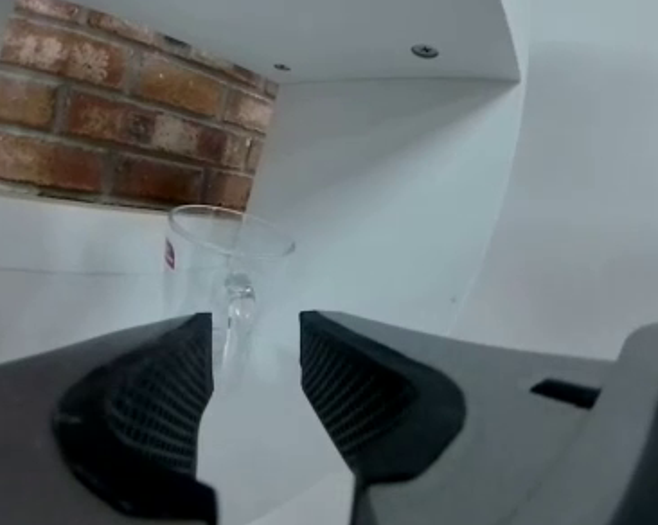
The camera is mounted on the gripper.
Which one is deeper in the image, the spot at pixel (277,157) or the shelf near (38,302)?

That would be the spot at pixel (277,157).

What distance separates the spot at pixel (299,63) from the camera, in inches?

7.1 in.

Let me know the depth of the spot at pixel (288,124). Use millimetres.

Maybe 245 mm.

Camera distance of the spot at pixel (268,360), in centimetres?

The spot at pixel (268,360) sits about 23.0 cm away.

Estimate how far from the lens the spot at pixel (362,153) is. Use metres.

That's 0.199 m.

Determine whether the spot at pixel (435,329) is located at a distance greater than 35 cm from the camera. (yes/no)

No

